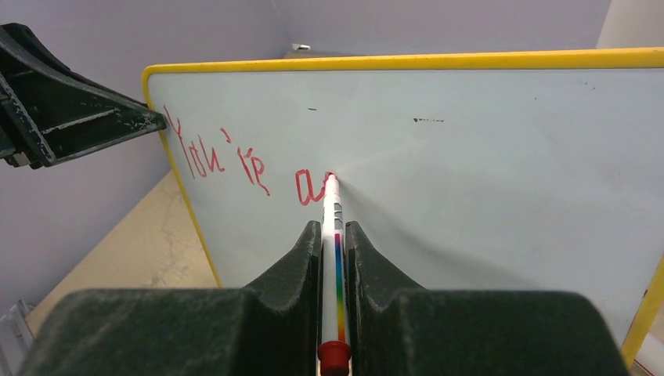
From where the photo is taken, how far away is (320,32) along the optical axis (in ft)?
2.42

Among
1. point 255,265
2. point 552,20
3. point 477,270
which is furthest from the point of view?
point 552,20

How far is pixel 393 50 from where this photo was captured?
65.9 centimetres

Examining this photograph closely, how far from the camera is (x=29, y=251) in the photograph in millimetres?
545

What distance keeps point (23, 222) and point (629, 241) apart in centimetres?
72.8

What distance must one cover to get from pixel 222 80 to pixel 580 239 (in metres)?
0.23

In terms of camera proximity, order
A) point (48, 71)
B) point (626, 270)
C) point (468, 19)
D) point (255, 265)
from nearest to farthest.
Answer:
point (626, 270), point (48, 71), point (255, 265), point (468, 19)

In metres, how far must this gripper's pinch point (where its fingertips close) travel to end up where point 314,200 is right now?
0.09

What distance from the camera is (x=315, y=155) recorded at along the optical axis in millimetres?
214

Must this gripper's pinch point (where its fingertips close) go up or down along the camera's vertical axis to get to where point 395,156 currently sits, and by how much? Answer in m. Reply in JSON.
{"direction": "up", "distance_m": 0.046}

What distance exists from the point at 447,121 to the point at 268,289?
0.388ft

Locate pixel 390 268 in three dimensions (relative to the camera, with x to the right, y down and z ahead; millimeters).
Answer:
(15, 21, 96)

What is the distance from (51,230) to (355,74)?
0.63 metres

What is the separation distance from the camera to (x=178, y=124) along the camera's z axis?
0.919 feet

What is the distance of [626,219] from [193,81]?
0.867ft

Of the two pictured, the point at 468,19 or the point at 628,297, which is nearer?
the point at 628,297

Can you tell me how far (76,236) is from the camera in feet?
1.94

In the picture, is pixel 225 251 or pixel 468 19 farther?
pixel 468 19

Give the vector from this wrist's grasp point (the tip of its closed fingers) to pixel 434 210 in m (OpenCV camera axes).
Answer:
(0.054, -0.017, 0.037)

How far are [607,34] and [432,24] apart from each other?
0.47m

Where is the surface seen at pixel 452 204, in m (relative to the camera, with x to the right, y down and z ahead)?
(0.060, 0.006, 0.177)

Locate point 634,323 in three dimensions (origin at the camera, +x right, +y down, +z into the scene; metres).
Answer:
(0.137, 0.061, 0.156)

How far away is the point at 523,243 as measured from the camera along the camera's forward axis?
0.17 m

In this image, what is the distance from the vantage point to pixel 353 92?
0.18 metres

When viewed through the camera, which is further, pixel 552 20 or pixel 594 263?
pixel 552 20

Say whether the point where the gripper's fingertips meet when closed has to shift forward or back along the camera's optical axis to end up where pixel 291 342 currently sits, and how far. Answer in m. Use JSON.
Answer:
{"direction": "back", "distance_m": 0.090}

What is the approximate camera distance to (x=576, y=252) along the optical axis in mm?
155
